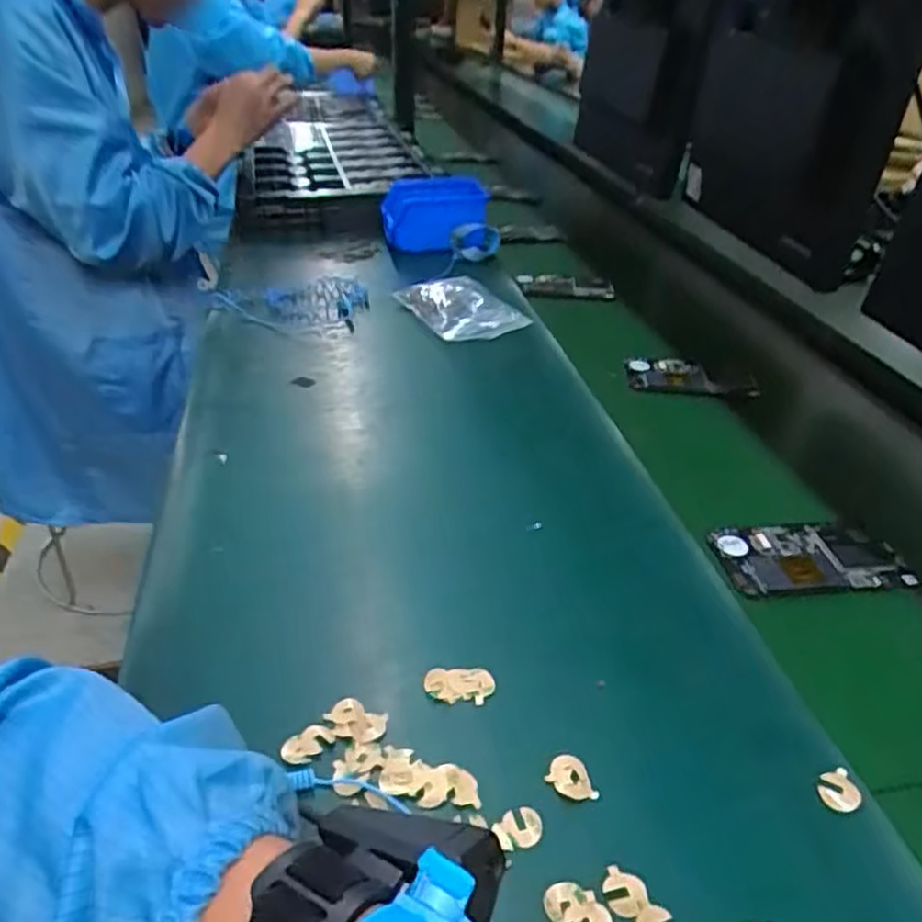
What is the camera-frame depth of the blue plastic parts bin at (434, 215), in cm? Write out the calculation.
Opposite edges: (381, 214), (486, 214)
Actual size parallel to the image plane ≈ 14.2 cm
Size in the image = 486 - 381 = 105 px
Focal length ≈ 720 px
Distance from the camera = focal length · actual size / size in the image = 720 · 14.2 / 105 = 97.4 cm
